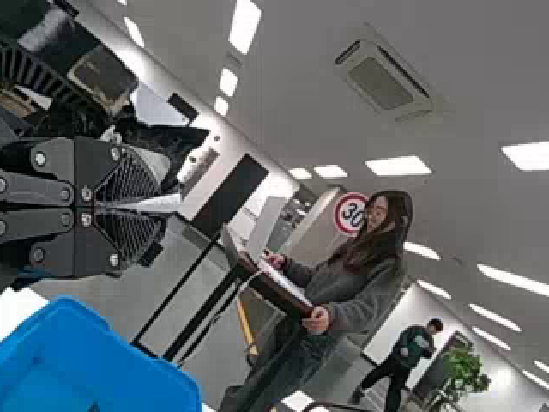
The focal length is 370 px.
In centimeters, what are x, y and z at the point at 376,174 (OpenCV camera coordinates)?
(137.4, -42.9, 501.8)

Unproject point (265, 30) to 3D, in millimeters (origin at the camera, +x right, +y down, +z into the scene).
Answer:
(-102, -1875, 3944)

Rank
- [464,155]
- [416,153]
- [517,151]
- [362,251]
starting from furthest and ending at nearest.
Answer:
[416,153]
[464,155]
[517,151]
[362,251]

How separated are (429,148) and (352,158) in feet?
5.084

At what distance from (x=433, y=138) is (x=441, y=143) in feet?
0.297

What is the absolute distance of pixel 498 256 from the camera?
14.629 ft

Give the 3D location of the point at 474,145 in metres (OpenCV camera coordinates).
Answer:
(1.691, -0.517, 3.129)

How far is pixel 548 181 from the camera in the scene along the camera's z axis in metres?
2.893

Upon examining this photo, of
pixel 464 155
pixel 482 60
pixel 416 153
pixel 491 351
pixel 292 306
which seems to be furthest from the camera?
pixel 491 351

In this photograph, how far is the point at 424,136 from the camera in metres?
3.543

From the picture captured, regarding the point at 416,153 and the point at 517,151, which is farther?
the point at 416,153

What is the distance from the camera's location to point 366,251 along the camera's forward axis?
5.449 feet

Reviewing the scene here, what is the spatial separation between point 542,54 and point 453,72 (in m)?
0.627

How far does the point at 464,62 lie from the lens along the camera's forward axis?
2493 millimetres

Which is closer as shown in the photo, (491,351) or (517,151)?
(517,151)

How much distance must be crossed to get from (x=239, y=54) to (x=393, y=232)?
3.901m

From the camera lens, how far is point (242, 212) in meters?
7.397

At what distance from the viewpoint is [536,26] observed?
1965 mm

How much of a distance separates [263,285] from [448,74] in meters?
2.274

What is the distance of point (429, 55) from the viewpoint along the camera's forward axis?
2666 mm

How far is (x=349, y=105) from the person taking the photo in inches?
158.24

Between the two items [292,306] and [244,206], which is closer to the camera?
[292,306]

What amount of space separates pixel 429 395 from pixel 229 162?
19.211 feet
